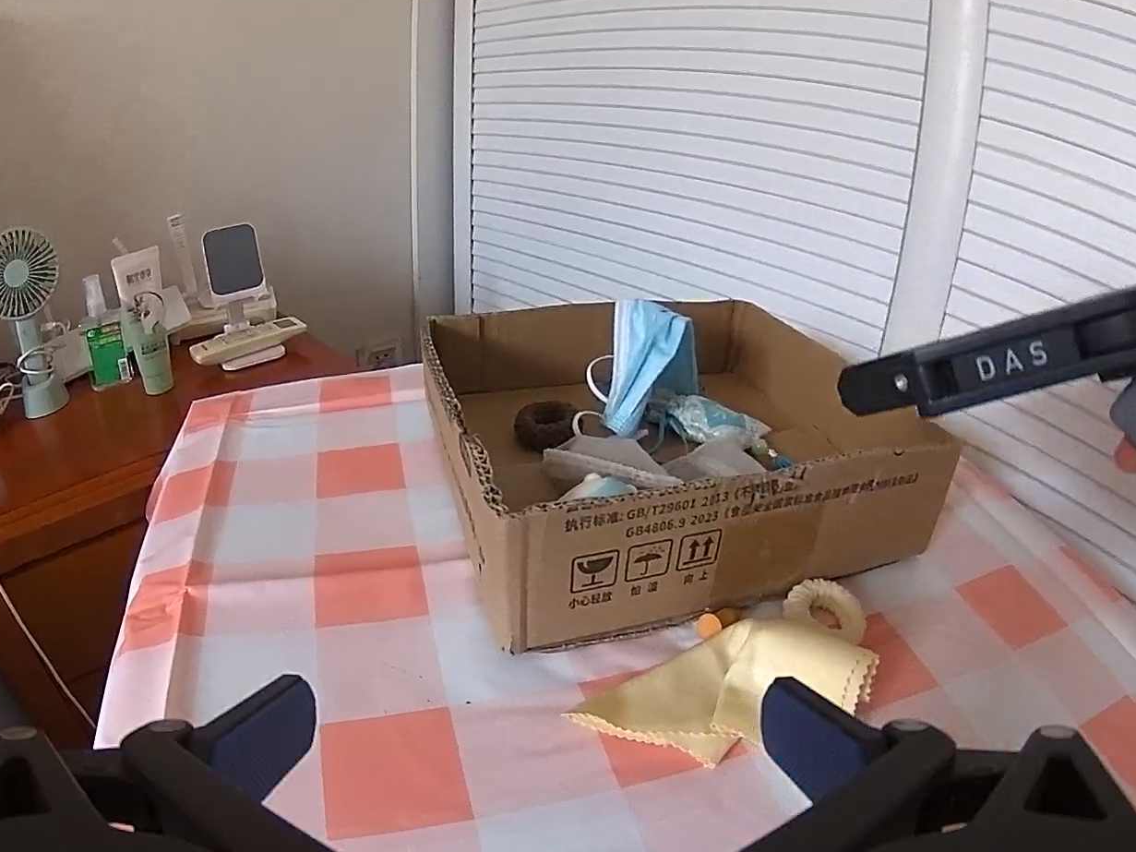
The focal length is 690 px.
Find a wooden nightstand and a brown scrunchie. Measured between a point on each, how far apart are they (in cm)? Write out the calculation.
Wooden nightstand: at (56, 488), depth ≈ 50.3 cm
Brown scrunchie: at (544, 426), depth ≈ 41.2 cm
Gap in the image plane ≈ 43.2 cm
Depth gap = 50.3 - 41.2 = 9.1 cm
Distance = √(gap in the image plane² + depth gap²) = √(43.2² + 9.1²) = 44.1 cm
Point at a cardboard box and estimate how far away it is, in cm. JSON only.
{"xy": [626, 563], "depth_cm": 28.4}
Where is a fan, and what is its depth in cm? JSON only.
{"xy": [20, 263], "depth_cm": 54.5}
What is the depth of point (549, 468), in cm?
33.1
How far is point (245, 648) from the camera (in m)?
0.295
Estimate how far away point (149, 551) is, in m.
0.354
